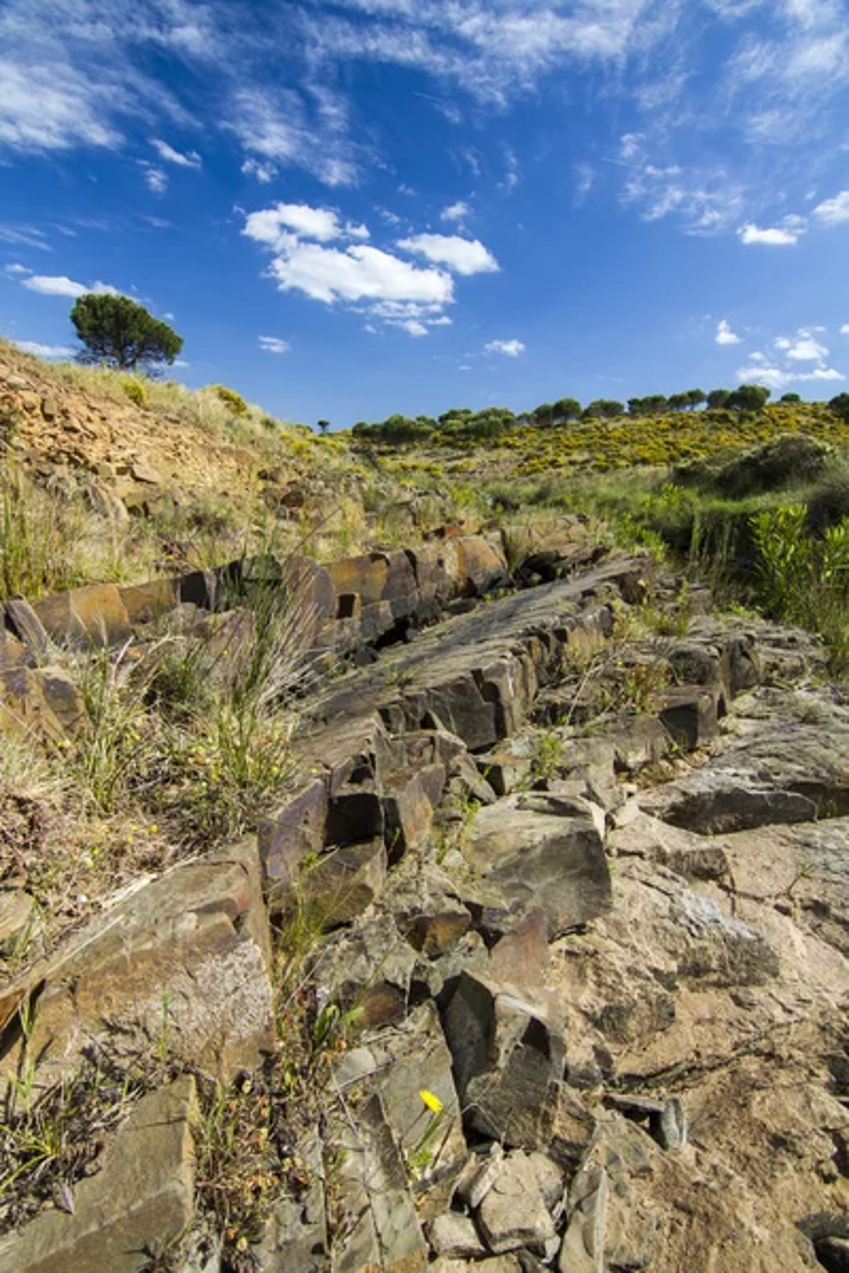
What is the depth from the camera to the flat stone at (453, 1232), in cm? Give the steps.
Edges: (426, 1236), (479, 1236)
True size across the line of sight ≈ 15.1 cm
Size in pixels = 479 − 426 = 53 px
Focal length ≈ 670 px
Distance = focal length × true size ÷ size in pixels = 670 × 15.1 ÷ 53 = 190.9 cm
